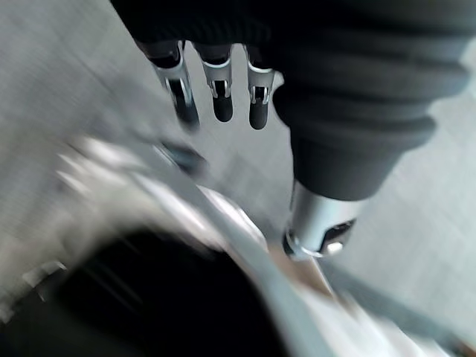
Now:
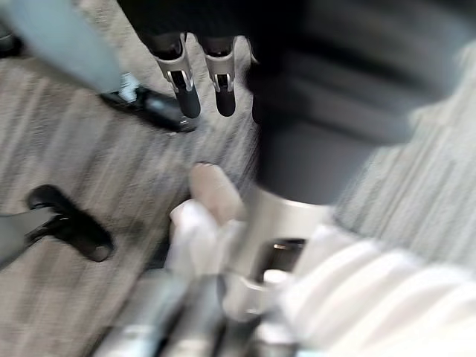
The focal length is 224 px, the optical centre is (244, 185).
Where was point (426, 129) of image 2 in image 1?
[401, 199]
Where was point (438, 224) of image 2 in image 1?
[410, 278]
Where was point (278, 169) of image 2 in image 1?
on the gripper
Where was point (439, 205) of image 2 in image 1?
[412, 262]
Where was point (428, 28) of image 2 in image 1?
on the gripper
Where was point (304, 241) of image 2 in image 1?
on the gripper
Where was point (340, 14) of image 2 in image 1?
on the gripper
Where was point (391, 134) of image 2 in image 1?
on the gripper
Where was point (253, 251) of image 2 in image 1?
on the gripper
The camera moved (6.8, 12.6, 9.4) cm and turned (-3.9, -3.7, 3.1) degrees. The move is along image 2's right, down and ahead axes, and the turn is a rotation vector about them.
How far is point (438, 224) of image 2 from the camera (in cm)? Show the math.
Same point in image 1: (410, 278)
Lens distortion: small
Corrected for the turn = (410, 278) rotated by (3.9, 3.7, -3.1) degrees = (434, 255)
Parallax in y = 255 - 224 = 31 px
Pixels from centre = 255 - 185 = 70 px
Depth = (focal length × move down - pixels from centre × move ahead) / parallax = (224 × 12.6 - 70 × 9.4) / 31 = (2822.4 - 658) / 31 = 2164.4 / 31 = 69.8 cm
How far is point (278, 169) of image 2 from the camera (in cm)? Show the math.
Same point in image 1: it moves with the camera, so can't triangulate
Depth by eye ≈ 6.6 cm
